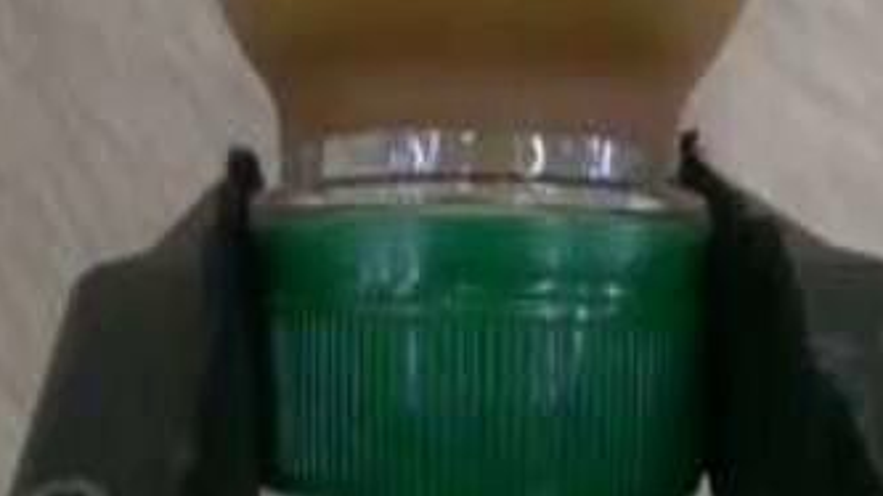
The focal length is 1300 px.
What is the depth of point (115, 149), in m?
0.204
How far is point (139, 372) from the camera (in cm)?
10.1
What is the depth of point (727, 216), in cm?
12.2
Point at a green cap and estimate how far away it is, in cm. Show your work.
Position in the image: (475, 356)
Edges: (271, 359), (701, 359)
Size in pixels = 701 - 271 = 430 px
Actual size ≈ 3.9 cm
Distance = focal length × actual size / size in pixels = 1300 × 3.9 / 430 = 11.8 cm
